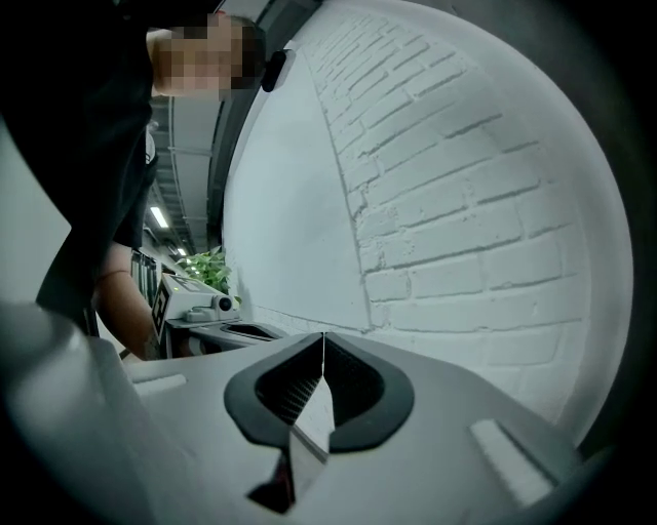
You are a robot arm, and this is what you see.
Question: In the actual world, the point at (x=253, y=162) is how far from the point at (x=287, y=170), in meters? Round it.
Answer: Looks like 0.67 m.

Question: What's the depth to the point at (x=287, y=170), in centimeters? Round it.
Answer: 56 cm or so.

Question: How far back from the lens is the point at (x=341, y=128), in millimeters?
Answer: The depth is 345 mm.

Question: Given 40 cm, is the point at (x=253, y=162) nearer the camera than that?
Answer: No.

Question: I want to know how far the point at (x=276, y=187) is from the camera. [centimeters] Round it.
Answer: Estimated at 65 cm.

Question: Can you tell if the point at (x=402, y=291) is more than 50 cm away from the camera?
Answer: No.

